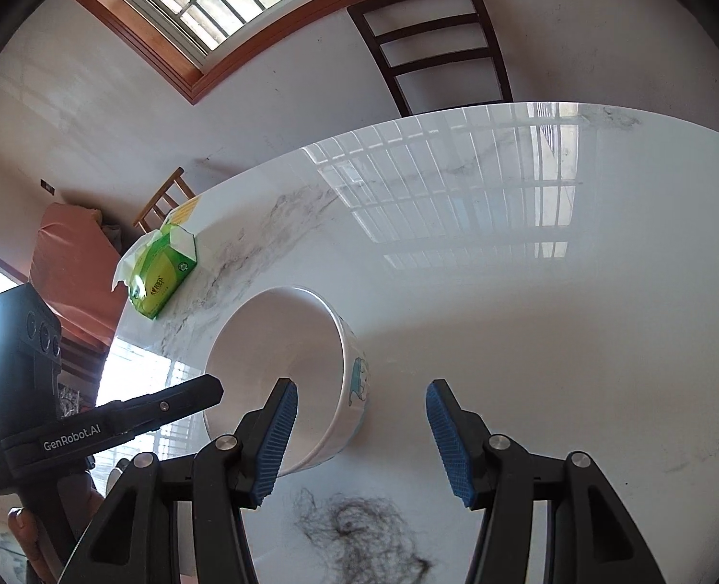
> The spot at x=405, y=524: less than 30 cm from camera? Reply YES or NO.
YES
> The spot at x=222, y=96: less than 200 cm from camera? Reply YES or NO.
YES
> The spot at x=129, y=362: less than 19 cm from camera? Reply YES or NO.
NO
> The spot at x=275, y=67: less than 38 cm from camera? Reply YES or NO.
NO
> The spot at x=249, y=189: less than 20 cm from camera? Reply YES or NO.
NO
